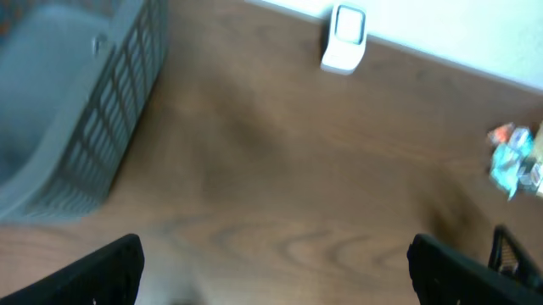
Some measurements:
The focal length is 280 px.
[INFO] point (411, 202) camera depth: 58 cm
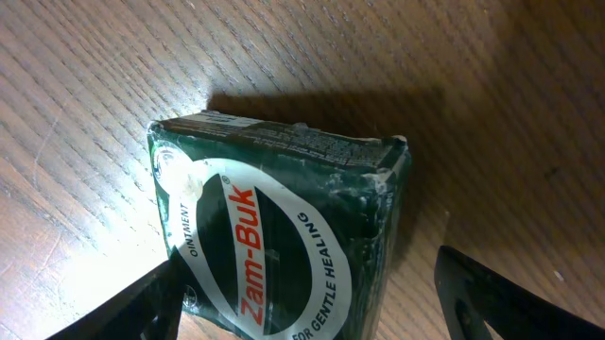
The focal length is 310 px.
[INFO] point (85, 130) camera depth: 10 cm
